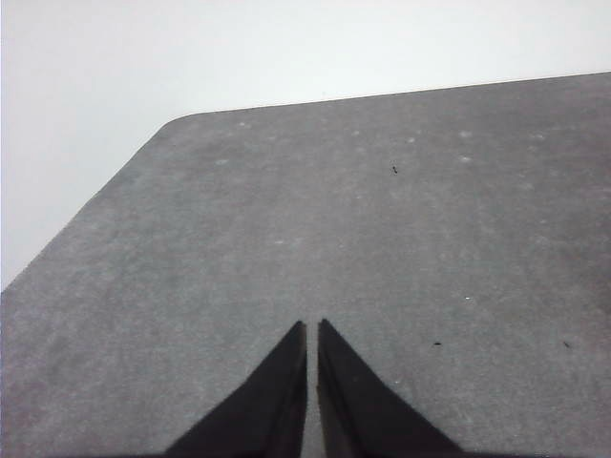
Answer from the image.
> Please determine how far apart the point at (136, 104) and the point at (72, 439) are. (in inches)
23.8in
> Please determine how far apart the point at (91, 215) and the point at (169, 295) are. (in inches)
7.6in
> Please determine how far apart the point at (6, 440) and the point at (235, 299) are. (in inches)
6.1in
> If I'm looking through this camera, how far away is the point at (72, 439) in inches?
9.5in
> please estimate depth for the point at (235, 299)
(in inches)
12.7in
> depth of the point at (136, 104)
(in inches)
28.5in
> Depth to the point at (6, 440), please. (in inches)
9.6in
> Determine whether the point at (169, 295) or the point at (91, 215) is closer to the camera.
the point at (169, 295)
